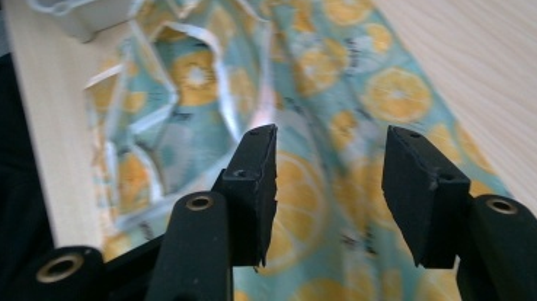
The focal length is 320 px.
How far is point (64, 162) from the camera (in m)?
0.25
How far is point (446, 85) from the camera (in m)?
0.28
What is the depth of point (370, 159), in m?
0.23
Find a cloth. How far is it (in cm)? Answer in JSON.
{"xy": [262, 45], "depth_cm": 23.0}
